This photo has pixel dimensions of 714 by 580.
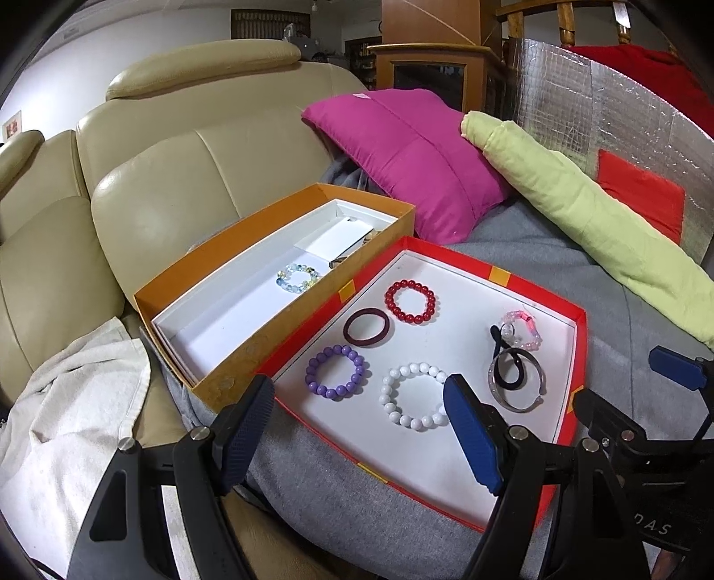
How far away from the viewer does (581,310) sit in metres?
0.24

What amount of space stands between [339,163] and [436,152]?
20.1 centimetres

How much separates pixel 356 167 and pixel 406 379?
45.1 centimetres

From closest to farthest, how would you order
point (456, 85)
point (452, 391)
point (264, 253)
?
point (452, 391) → point (264, 253) → point (456, 85)

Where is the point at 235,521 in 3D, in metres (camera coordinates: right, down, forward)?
(-0.108, 0.192, 0.170)

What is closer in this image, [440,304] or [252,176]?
[440,304]

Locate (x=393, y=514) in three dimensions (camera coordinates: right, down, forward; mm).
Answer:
(29, 161, 165)

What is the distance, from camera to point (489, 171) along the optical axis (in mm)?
422

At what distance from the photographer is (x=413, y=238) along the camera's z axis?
35.0cm

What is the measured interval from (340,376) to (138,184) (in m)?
0.43

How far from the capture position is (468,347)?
253 millimetres

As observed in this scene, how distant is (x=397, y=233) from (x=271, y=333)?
0.21 m

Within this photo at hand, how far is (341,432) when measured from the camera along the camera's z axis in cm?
20.8

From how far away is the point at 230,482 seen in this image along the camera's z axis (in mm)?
62

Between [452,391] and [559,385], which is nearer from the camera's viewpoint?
[452,391]

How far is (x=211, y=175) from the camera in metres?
0.36

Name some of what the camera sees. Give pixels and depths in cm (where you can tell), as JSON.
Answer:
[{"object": "light green rolled cloth", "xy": [603, 232]}, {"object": "dark maroon band", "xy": [367, 326]}, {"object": "white towel", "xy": [67, 424]}, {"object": "orange box", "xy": [250, 357], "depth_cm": 22.0}, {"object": "red tray", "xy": [576, 357], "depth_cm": 21.7}, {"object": "pale multicolour bracelet", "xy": [298, 277]}]

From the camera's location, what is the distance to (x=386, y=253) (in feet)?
1.10
